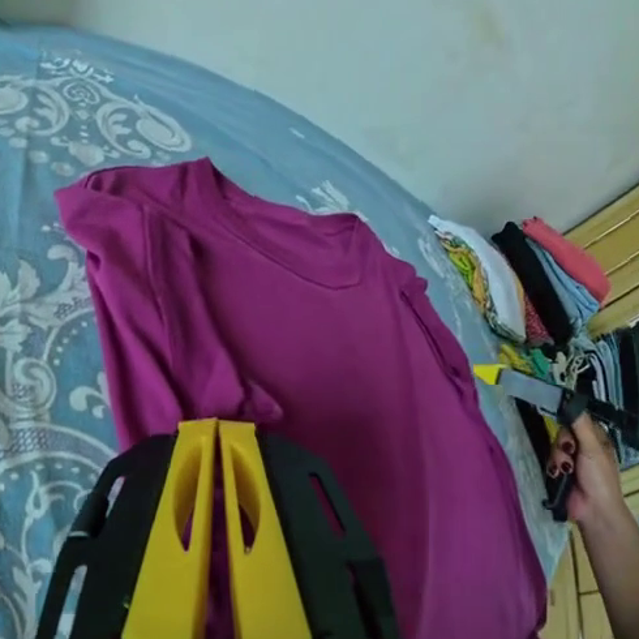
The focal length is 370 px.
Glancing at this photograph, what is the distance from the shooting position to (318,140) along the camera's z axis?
87.7 cm

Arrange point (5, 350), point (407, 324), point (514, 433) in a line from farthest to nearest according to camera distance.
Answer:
1. point (514, 433)
2. point (407, 324)
3. point (5, 350)

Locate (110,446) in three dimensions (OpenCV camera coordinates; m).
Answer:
(-0.130, 0.075, 0.193)

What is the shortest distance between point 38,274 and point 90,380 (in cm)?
9.8

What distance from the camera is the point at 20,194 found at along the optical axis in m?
0.25

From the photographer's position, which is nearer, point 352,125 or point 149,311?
point 149,311

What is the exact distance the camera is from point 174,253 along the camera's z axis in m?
0.32

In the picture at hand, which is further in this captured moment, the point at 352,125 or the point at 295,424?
the point at 352,125

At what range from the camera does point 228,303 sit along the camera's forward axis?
0.34 metres

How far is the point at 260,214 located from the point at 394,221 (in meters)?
0.55

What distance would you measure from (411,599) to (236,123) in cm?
75.2

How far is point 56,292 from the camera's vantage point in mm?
229

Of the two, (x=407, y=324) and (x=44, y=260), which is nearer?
(x=44, y=260)

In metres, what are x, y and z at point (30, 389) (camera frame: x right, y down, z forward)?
(-0.175, 0.032, 0.175)

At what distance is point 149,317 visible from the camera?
254mm

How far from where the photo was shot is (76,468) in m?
0.17

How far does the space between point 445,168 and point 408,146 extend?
205mm

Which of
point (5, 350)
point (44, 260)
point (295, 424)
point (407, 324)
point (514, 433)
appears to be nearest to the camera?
point (5, 350)

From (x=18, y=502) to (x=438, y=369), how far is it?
0.59m

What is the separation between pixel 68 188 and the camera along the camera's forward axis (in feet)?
0.90

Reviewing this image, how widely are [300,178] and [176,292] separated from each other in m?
0.44

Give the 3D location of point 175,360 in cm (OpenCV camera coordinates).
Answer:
(-10.4, 2.7, 25.2)

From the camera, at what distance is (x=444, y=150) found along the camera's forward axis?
124.1 cm
